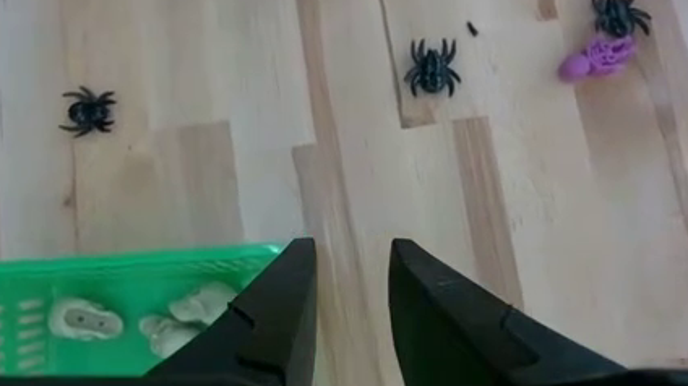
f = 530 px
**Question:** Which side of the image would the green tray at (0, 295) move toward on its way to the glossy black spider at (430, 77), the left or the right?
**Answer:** right

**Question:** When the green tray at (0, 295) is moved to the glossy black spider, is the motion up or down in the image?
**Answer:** up

